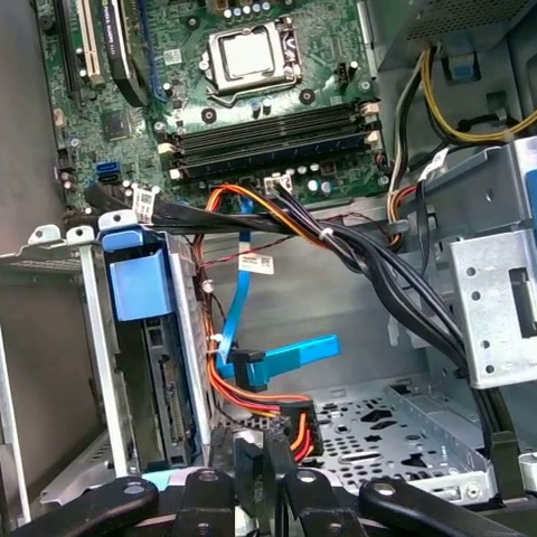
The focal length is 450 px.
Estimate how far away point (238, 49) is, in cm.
33.1
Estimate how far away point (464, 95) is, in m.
0.333
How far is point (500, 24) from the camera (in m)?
0.297
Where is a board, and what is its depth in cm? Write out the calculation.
Pixel: (102, 129)
Edges: (52, 105), (369, 99)
Apparent size = √((369 − 52)² + (105 − 99)²) = 317 px
True size ≈ 24.2 cm
Distance from the camera = focal length × true size / apparent size = 450 × 24.2 / 317 = 34.4 cm
